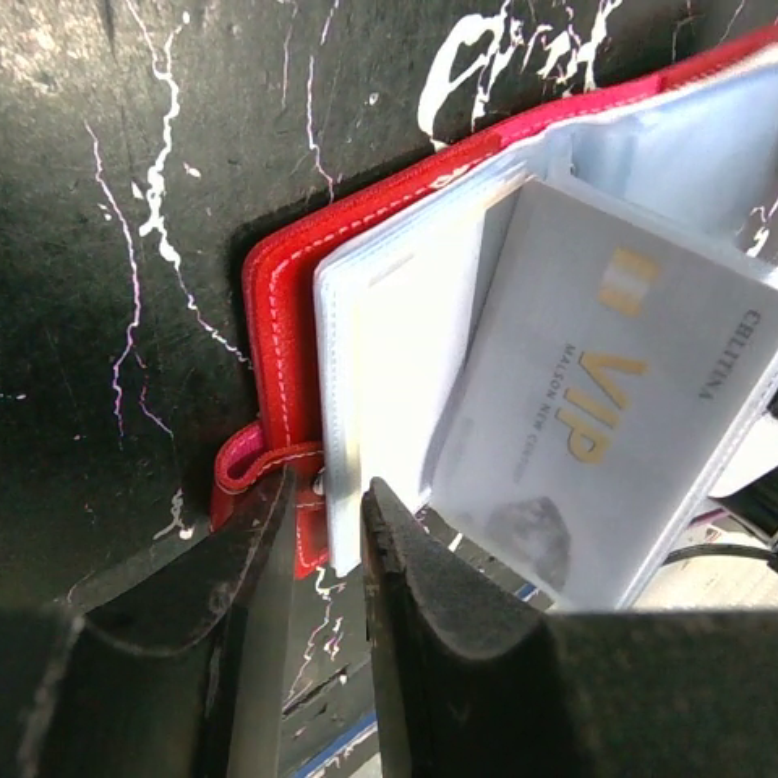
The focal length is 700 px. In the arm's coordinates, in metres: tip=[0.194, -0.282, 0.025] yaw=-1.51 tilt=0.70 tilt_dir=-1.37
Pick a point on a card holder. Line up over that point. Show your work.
Card holder: at (702, 114)
Going straight down, the gripper lands at: (323, 479)
Error right in the picture ~ 0.108 m
Error up in the picture ~ 0.052 m
Picture right, in the arm's axes = (cos(yaw), sin(yaw)) = (cos(-1.51), sin(-1.51)) = (0.061, -0.998)
Picture up, in the arm's axes = (-sin(yaw), cos(yaw)) = (0.998, 0.061)
Move = error right * picture right + error up * picture up = 0.108 * (0.061, -0.998) + 0.052 * (0.998, 0.061) = (0.058, -0.105) m
Goal = tip + move = (0.194, -0.282) + (0.058, -0.105) = (0.252, -0.387) m
Length of the move = sqrt(0.058**2 + (-0.105)**2) = 0.120 m
Lined up to begin with (within 0.02 m)? 0.120 >= 0.02, so no
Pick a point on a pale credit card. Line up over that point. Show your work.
Pale credit card: at (636, 336)
Going straight down, the gripper lands at: (323, 479)
Error right in the picture ~ 0.049 m
Error up in the picture ~ 0.034 m
Picture right, in the arm's axes = (cos(yaw), sin(yaw)) = (cos(-1.51), sin(-1.51)) = (0.061, -0.998)
Picture up, in the arm's axes = (-sin(yaw), cos(yaw)) = (0.998, 0.061)
Move = error right * picture right + error up * picture up = 0.049 * (0.061, -0.998) + 0.034 * (0.998, 0.061) = (0.037, -0.047) m
Goal = tip + move = (0.194, -0.282) + (0.037, -0.047) = (0.231, -0.329) m
Length of the move = sqrt(0.037**2 + (-0.047)**2) = 0.060 m
Lined up to begin with (within 0.02 m)? 0.060 >= 0.02, so no
